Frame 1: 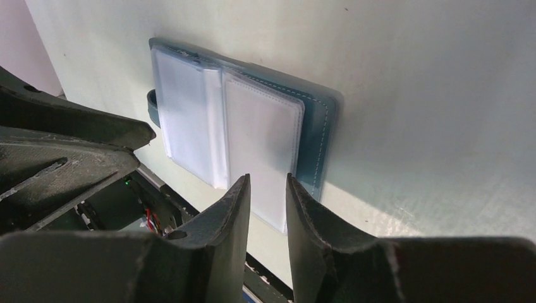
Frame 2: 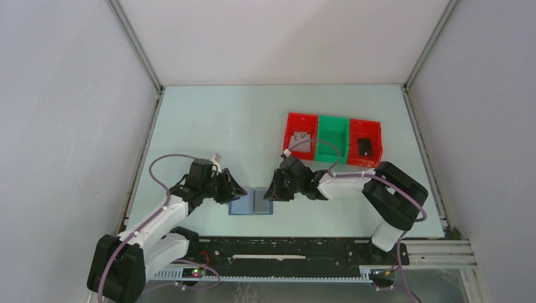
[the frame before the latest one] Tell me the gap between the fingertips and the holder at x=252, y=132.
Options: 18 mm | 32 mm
32 mm
